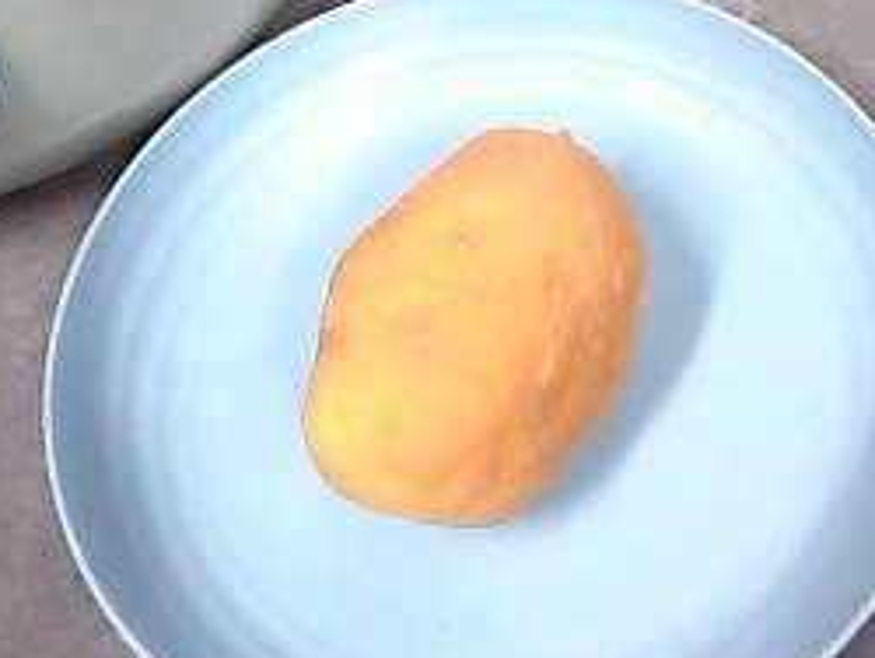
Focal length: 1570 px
If a lid made to fit the plate located at (572,645) were put over the potato, would it be too small? No.
If a lid made to fit the plate located at (572,645) were put over the potato, would it be too small? No.
